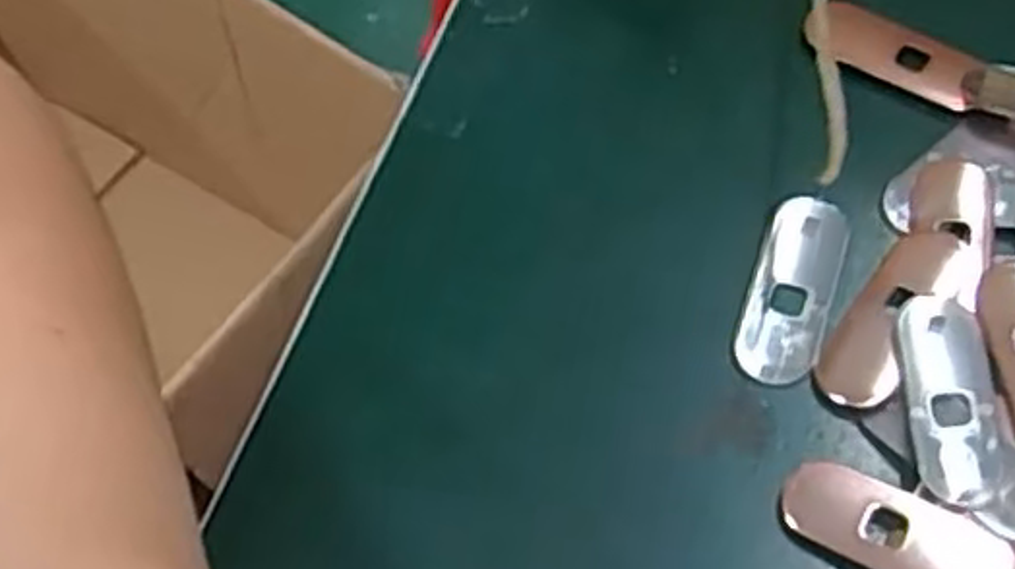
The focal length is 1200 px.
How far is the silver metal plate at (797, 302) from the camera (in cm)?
28.0
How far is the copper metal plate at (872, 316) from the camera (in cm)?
27.4
